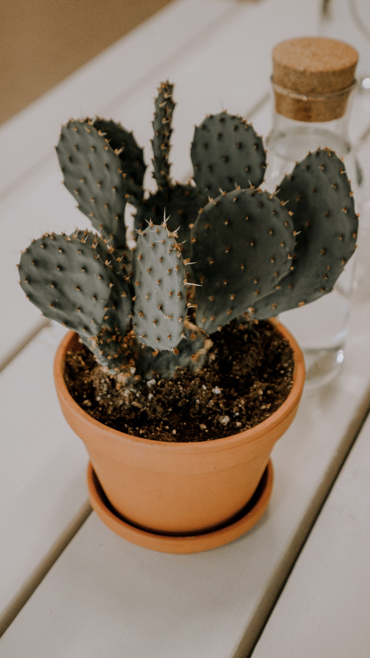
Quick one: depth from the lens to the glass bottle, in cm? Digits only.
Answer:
56.2
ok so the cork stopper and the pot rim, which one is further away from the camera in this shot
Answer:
cork stopper
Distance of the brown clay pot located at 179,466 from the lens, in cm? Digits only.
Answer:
41.5
